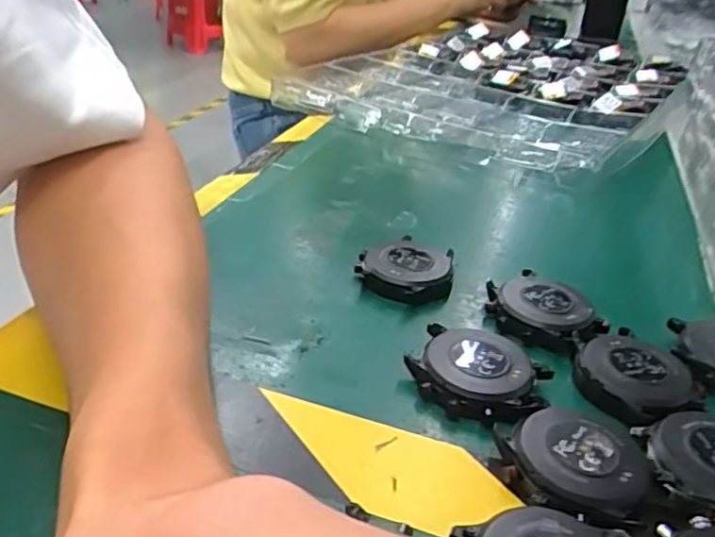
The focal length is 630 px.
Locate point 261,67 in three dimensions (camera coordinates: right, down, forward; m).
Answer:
(-0.150, -0.316, 0.990)

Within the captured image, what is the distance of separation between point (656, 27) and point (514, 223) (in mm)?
844

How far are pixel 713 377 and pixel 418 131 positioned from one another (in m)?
0.312

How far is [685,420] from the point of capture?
229 millimetres

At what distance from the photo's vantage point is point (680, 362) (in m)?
0.264

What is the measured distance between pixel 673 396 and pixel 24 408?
0.239m

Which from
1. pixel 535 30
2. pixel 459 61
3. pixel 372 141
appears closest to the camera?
pixel 372 141

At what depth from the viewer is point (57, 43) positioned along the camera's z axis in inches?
9.95

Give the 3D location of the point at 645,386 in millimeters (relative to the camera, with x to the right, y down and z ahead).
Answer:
(110, 45, 244)

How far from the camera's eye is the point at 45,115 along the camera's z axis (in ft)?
0.764

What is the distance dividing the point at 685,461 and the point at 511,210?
25.3 cm

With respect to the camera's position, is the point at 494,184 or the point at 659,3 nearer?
the point at 494,184

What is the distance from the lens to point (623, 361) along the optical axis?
0.257 metres

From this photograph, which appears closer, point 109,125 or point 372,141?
point 109,125

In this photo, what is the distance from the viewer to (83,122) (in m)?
0.247

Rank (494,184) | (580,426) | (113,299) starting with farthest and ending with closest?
(494,184) → (580,426) → (113,299)

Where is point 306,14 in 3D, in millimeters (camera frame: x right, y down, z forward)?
(-72, -355, 883)

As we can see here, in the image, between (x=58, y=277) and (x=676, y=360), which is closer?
(x=58, y=277)

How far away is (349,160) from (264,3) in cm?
58.6

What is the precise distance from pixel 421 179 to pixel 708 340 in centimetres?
23.1

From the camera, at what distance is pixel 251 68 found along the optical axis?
3.308 feet

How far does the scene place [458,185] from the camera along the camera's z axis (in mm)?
459

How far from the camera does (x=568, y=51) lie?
0.763 metres
